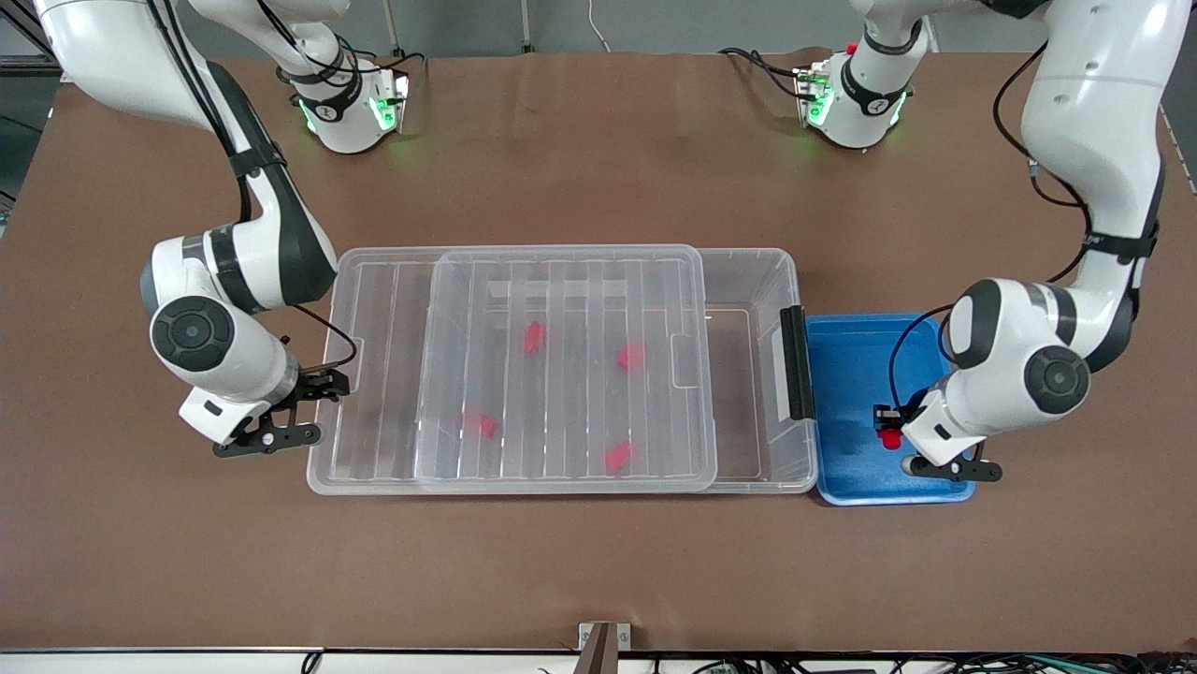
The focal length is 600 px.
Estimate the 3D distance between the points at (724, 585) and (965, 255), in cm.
80.3
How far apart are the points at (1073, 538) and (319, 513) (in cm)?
127.6
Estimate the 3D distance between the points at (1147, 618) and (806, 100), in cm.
110.9
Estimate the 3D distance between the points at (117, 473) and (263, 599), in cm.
36.5
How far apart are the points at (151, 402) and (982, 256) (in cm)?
161.6
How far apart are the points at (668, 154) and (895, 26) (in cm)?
46.5
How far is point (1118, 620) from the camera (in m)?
0.961
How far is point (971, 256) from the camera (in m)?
1.200
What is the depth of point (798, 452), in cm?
106.3
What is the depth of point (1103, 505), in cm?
102.4
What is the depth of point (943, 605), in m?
0.979
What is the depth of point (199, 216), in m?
1.253
